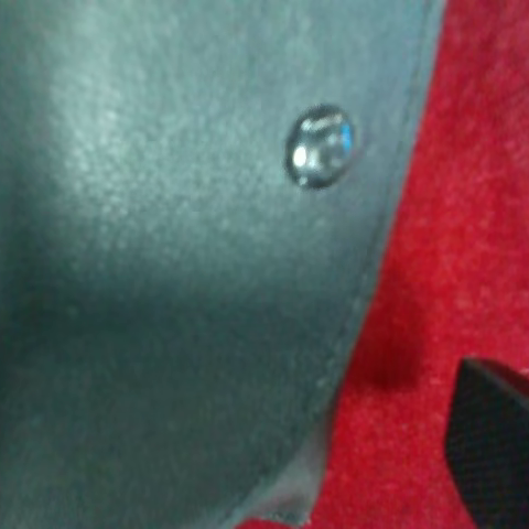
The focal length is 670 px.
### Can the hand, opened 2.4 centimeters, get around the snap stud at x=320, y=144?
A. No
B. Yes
B. Yes

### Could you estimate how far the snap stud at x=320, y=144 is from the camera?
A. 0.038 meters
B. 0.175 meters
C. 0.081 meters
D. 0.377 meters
C. 0.081 meters

